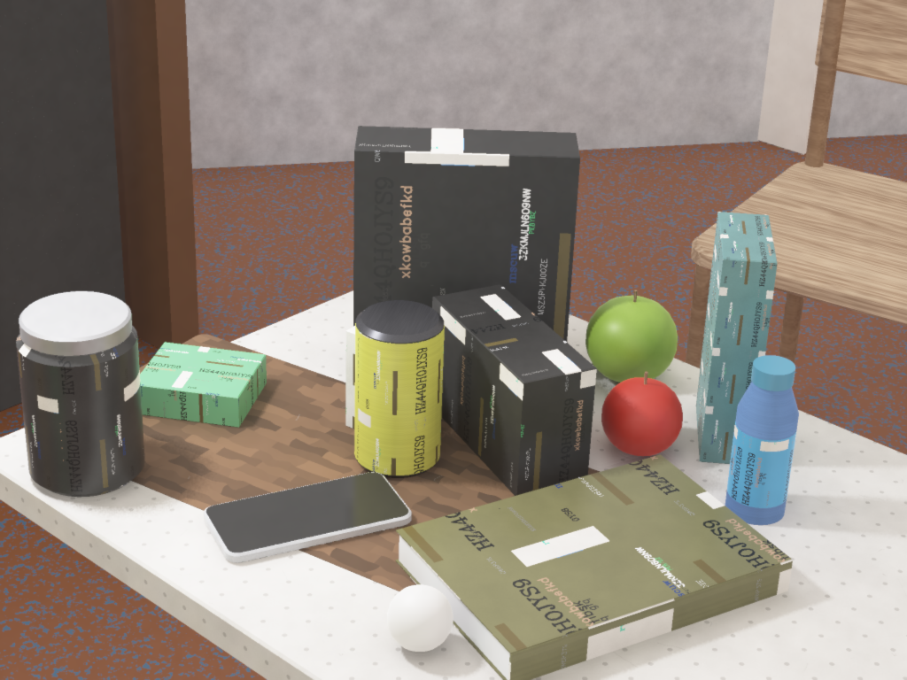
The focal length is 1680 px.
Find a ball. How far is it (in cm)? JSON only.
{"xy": [420, 618], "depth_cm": 106.7}
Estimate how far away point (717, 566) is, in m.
1.142
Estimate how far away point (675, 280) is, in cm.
327.5
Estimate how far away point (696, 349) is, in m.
2.349
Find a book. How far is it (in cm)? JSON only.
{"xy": [591, 566], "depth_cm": 113.7}
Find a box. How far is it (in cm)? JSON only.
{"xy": [202, 384], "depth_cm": 133.9}
